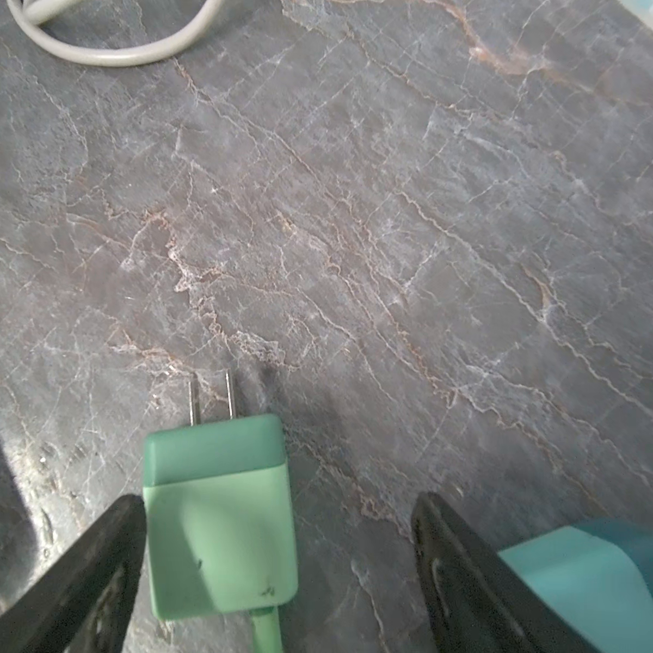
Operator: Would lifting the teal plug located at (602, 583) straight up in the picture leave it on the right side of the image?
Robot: yes
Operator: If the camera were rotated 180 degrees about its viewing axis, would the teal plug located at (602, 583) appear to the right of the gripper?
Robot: no
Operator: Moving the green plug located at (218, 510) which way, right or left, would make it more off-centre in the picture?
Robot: left
